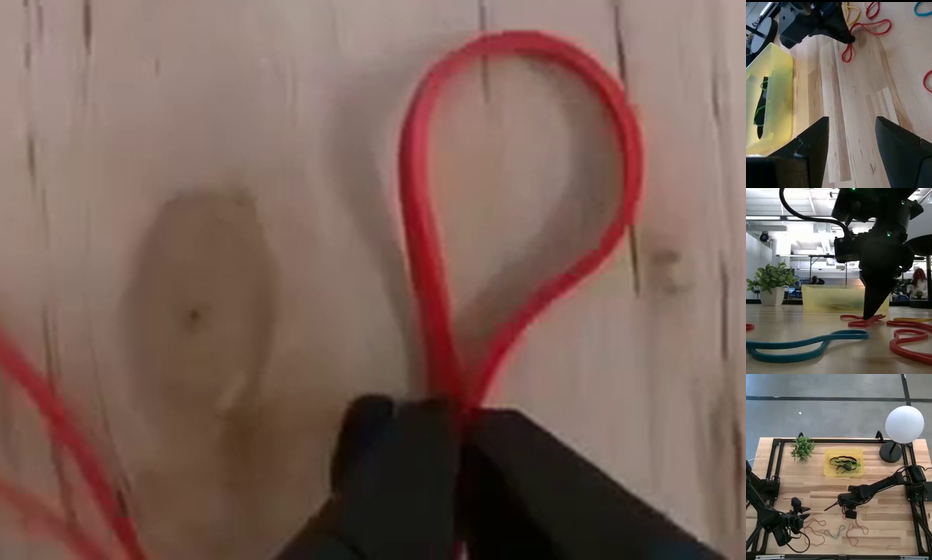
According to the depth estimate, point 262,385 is 0.094m from the camera.
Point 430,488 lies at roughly 0.081m from the camera.
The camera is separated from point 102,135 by 0.089m.
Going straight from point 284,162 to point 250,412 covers 0.024m.
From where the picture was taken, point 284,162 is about 0.089m away.
